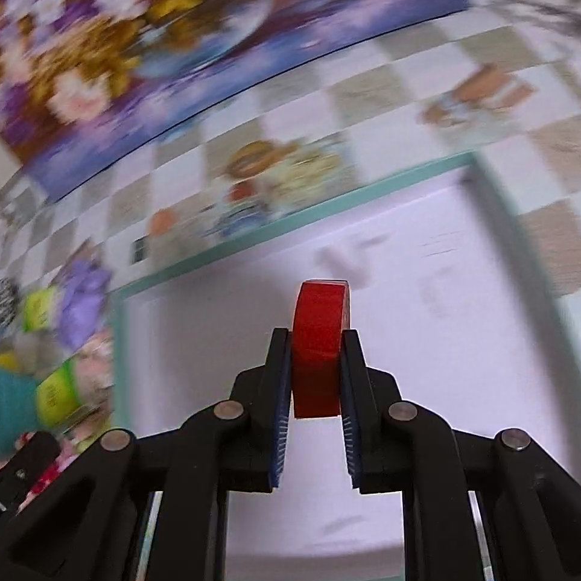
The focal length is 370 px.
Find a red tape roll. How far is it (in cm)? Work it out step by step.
Pixel: (321, 313)
Endpoints: (291, 348), (340, 350)
Span in the image = sqrt((340 - 291)**2 + (350 - 348)**2) = 49 px
Physical span ~ 1.5 cm
Depth = focal length * physical span / span in the image = 370 * 1.5 / 49 = 11.3 cm
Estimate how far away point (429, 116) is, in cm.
27.3
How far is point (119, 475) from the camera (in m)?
0.05
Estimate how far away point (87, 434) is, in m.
0.24
